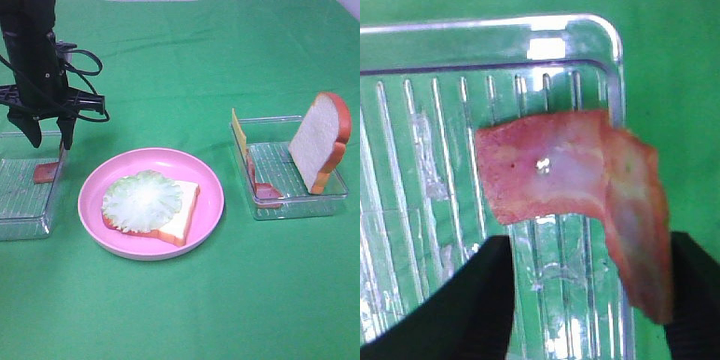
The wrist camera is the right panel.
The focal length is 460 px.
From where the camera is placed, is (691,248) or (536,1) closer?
(691,248)

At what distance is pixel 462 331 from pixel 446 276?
13.4cm

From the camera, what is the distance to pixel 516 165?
18.6 centimetres

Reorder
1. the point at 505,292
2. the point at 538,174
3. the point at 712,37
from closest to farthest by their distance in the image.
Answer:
the point at 505,292 → the point at 712,37 → the point at 538,174

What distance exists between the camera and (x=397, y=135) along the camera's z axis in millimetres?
194

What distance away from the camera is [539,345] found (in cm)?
22.0

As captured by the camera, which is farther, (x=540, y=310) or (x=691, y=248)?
(x=540, y=310)

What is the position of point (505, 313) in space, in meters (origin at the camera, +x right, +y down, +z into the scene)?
(-0.008, 0.033, 0.120)

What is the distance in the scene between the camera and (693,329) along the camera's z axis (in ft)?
0.322

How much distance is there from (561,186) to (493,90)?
0.047 m

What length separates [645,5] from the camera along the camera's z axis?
0.161 meters

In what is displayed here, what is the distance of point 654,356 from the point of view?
0.214 meters

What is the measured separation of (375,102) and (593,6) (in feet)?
0.311

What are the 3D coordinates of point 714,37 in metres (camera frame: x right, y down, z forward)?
(0.064, -0.052, 0.161)

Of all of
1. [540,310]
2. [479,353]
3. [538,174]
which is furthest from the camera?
[540,310]

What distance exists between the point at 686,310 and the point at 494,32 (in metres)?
0.121

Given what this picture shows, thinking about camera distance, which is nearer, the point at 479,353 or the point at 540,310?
the point at 479,353

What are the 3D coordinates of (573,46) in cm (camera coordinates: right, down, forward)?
(1.2, -5.0, 17.0)

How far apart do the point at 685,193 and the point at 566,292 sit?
0.069 metres

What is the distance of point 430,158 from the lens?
19.6 cm

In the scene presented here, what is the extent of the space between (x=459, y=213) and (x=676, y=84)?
0.344ft

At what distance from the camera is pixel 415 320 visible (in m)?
0.083

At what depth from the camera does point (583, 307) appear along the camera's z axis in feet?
0.688
